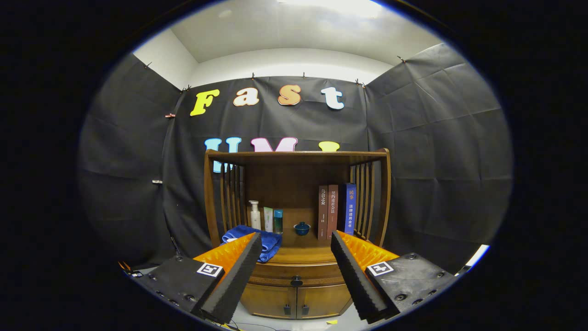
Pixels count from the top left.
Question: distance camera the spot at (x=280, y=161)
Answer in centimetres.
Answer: 54.1

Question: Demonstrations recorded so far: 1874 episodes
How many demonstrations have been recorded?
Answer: 1874 episodes

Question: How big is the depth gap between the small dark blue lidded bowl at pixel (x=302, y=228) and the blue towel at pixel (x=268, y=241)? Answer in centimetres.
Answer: 15.9

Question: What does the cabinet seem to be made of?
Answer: It seems to be made of brown wood.

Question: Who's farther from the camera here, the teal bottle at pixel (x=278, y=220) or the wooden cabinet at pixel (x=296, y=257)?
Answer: teal bottle

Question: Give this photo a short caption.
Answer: Gripper facing a small shelf cabinet

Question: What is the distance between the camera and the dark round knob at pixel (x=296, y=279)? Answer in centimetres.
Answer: 35.8

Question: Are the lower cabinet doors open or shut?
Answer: Shut

